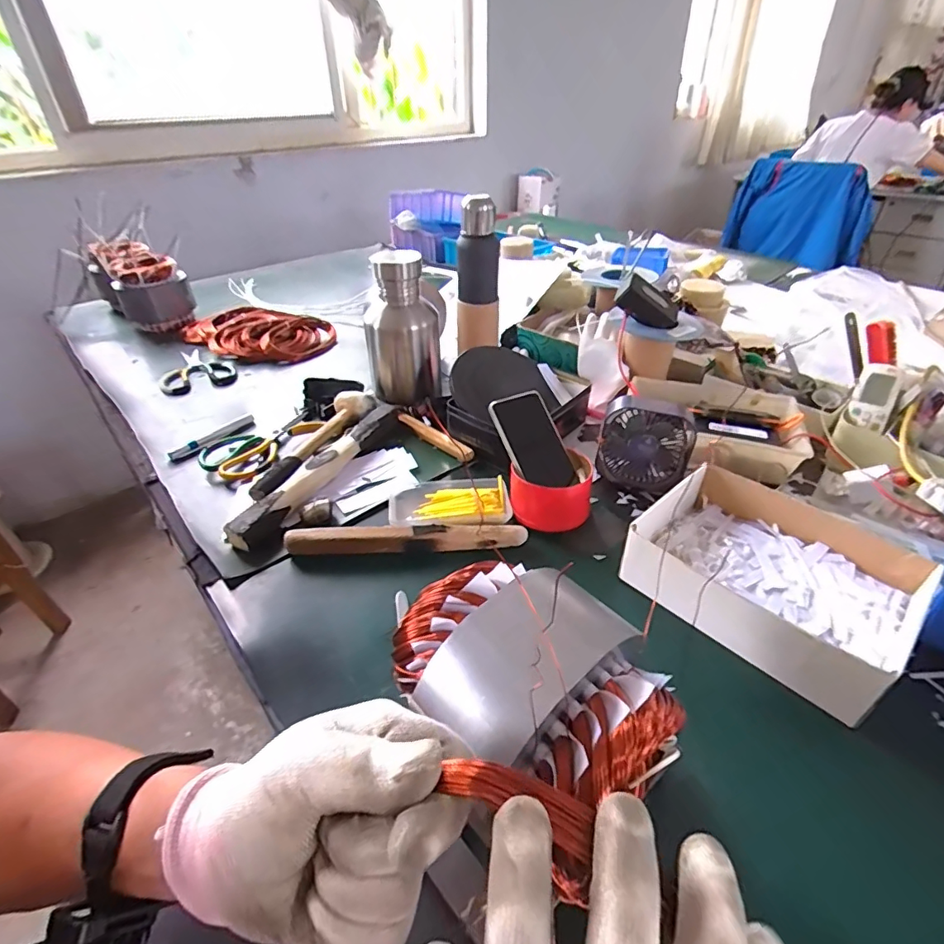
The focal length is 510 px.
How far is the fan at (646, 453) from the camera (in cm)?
69.5
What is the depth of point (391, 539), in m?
0.591
